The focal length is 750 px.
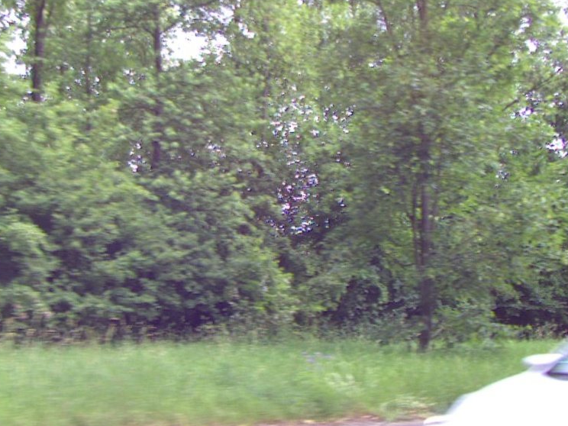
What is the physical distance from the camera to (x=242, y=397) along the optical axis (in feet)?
30.6

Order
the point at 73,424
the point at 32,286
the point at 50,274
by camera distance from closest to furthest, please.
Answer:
the point at 73,424
the point at 32,286
the point at 50,274

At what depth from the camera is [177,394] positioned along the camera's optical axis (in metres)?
9.21

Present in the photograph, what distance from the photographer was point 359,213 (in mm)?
16765

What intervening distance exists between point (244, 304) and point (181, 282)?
2.01 m

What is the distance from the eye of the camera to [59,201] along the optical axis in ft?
50.2

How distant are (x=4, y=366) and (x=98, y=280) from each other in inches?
330

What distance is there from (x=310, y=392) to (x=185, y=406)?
83.4 inches

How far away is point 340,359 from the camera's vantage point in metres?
11.8

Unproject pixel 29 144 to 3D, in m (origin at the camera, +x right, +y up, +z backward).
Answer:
(-5.66, 1.52, -16.39)

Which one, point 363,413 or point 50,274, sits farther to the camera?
point 50,274

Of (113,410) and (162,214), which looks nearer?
(113,410)

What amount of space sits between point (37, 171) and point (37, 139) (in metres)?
0.75

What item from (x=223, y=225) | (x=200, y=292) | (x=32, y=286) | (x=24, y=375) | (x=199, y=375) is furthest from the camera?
(x=223, y=225)

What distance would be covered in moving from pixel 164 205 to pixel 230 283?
2651mm

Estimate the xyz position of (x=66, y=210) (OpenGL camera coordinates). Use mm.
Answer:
(-4924, 107, -16670)

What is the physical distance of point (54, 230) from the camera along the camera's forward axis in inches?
613

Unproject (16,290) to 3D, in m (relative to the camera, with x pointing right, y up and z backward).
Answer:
(-5.10, -1.38, -13.80)

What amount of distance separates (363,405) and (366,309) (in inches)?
579

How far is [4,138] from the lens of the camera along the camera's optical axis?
1706 cm

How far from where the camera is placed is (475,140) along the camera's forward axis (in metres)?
16.3

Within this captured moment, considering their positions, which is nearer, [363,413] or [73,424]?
[73,424]

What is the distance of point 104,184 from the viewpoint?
1578cm
